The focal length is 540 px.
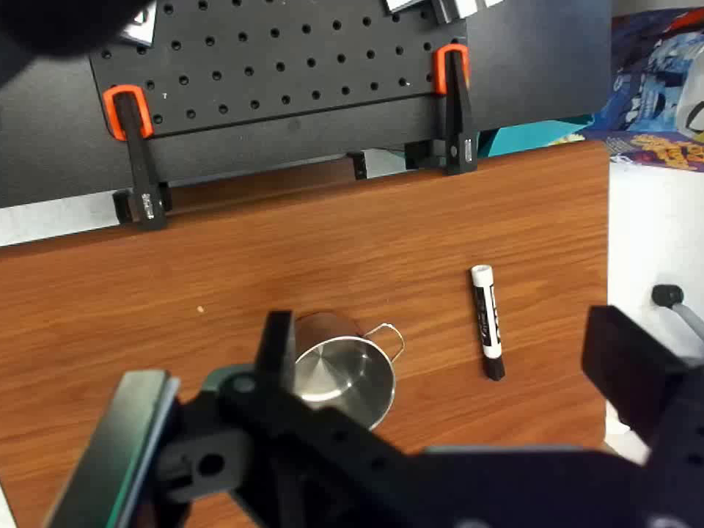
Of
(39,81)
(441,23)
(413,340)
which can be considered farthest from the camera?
(413,340)

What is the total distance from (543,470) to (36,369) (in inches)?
17.74

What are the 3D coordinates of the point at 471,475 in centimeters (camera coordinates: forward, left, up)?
(8.6, -1.9, -3.4)

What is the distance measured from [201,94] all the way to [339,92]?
0.373 feet

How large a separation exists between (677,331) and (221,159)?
69.69 inches

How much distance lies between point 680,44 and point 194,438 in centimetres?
123.3

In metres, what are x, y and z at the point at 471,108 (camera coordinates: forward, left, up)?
(0.501, -0.111, 0.144)

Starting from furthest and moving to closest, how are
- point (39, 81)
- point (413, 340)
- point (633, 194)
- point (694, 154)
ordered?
point (633, 194)
point (694, 154)
point (413, 340)
point (39, 81)

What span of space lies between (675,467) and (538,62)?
0.494 metres

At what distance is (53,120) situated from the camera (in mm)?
402

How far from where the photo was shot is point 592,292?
0.566 meters

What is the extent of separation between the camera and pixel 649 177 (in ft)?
5.123

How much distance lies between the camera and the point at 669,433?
0.309ft

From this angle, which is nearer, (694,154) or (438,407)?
(438,407)

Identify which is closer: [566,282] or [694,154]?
[566,282]

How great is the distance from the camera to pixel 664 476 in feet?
0.264

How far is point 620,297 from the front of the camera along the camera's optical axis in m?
1.650

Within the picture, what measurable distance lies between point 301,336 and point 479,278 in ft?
0.591

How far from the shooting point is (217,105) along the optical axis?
42.9cm

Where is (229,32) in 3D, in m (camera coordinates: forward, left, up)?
(0.418, 0.095, 0.180)

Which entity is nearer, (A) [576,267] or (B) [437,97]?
(B) [437,97]

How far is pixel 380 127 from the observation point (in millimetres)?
479

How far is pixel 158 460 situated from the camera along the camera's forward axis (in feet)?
0.312
